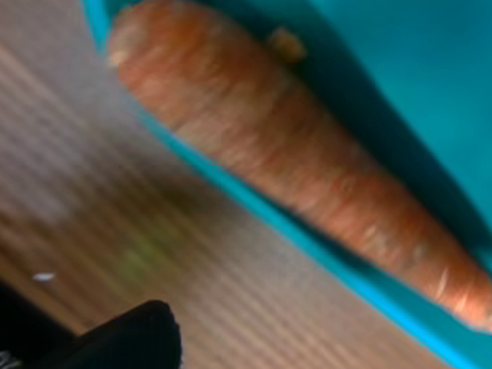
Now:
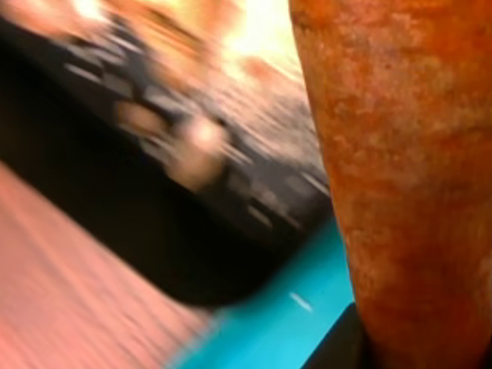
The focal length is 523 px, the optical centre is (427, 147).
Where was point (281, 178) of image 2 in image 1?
out of view
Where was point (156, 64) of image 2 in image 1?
out of view
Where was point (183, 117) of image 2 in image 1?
out of view
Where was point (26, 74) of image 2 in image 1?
out of view
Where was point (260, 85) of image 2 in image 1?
out of view
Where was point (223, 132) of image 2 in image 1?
out of view
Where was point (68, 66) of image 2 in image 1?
out of view
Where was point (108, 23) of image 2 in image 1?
out of view
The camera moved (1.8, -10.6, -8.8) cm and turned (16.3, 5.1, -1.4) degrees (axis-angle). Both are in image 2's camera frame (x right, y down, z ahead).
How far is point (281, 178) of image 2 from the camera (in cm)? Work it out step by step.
Match in image 1: out of view, so can't triangulate
Depth ≈ 18.8 cm
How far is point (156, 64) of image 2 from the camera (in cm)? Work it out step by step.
Match in image 1: out of view, so can't triangulate
Depth ≈ 18.0 cm
